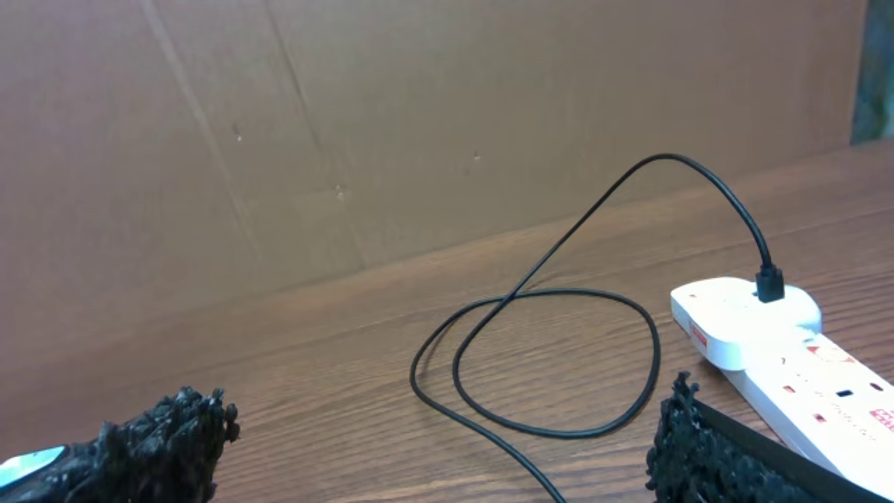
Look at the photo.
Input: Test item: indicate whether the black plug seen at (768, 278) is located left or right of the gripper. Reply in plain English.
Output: To line up with the black plug seen at (768, 278), the gripper must shift right.
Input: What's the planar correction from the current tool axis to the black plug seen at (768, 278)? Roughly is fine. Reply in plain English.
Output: To line the gripper up with the black plug seen at (768, 278) in its own frame, it should move 0.22m right and 0.08m down.
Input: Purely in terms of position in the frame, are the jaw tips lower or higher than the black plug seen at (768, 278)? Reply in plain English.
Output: In the frame, the jaw tips appear lower than the black plug seen at (768, 278).
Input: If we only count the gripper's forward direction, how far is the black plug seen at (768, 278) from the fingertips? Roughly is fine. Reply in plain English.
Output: The along-axis distance from the fingertips to the black plug seen at (768, 278) works out to 0.21m.
